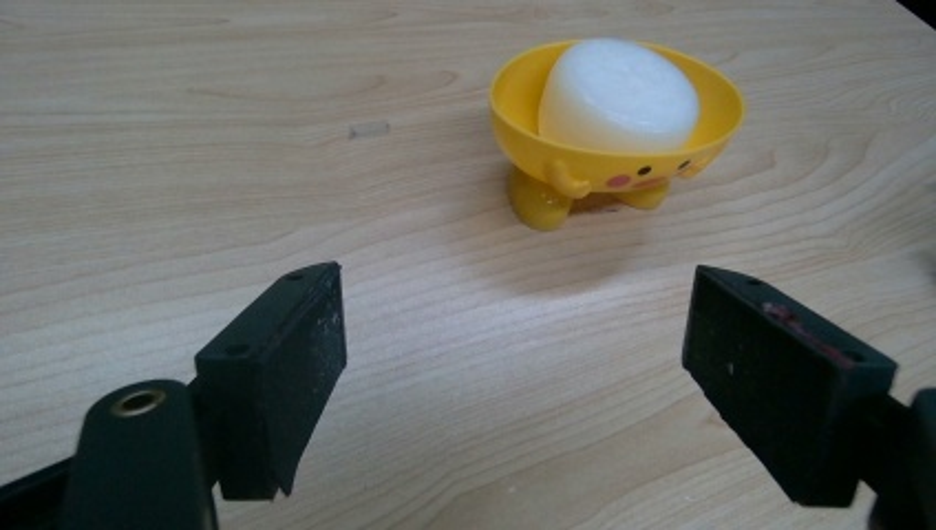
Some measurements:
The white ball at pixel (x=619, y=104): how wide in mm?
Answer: 63 millimeters
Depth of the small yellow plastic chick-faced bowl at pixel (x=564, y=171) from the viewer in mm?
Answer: 190 millimeters
